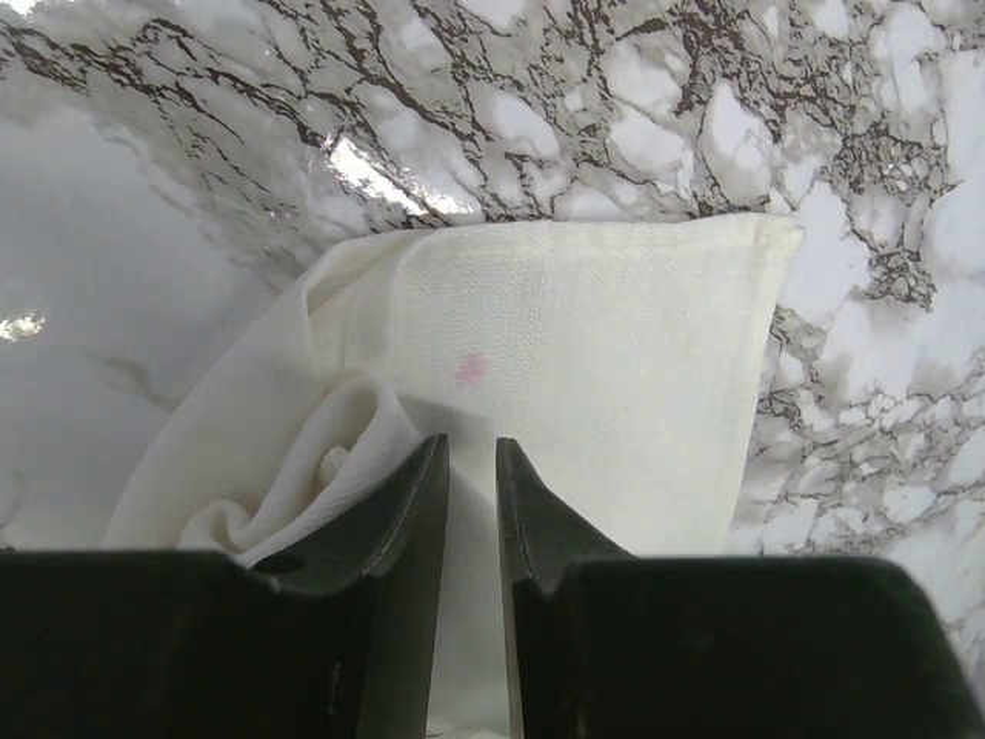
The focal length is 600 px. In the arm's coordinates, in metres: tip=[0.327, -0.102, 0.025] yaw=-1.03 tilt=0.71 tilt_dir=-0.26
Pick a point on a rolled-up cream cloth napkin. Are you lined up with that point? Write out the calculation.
Rolled-up cream cloth napkin: pixel (604, 345)
Going straight down, the gripper lands at: (451, 435)
Error right in the image ≈ 0.049 m
Error up in the image ≈ 0.016 m
Image right, in the arm's axes = (cos(yaw), sin(yaw)) = (cos(-1.03), sin(-1.03)) = (0.515, -0.857)
Image up, in the arm's axes = (-sin(yaw), cos(yaw)) = (0.857, 0.515)
Move = error right × image right + error up × image up = 0.049 × (0.515, -0.857) + 0.016 × (0.857, 0.515) = (0.039, -0.034) m
Goal = tip + move = (0.327, -0.102) + (0.039, -0.034) = (0.366, -0.136) m
Distance to move = √(0.039² + (-0.034)²) = 0.052 m
Lined up (within 0.02 m)? 0.052 ≥ 0.02, so no
